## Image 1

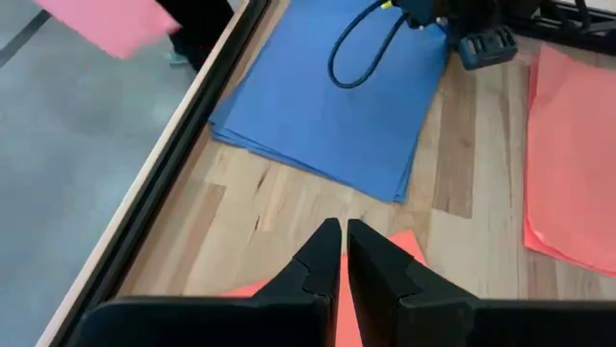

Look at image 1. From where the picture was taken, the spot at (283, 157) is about 14 inches away.
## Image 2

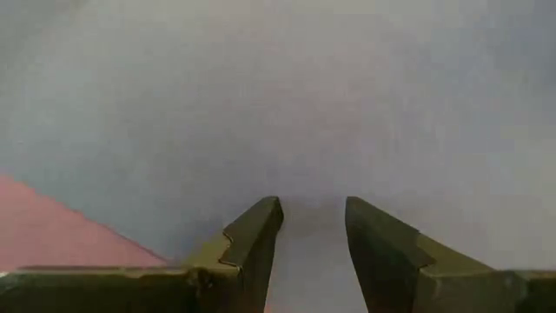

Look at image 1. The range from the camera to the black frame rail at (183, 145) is 14 inches.
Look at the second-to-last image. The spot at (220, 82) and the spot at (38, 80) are 64 inches apart.
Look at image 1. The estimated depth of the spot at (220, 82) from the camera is 15 inches.
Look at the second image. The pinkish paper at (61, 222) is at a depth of 3 inches.
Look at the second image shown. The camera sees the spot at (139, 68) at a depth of 3 inches.
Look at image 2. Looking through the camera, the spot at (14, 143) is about 3 inches away.
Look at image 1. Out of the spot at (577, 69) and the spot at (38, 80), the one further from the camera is the spot at (38, 80).
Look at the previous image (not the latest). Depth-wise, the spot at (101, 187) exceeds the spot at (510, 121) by 34 inches.
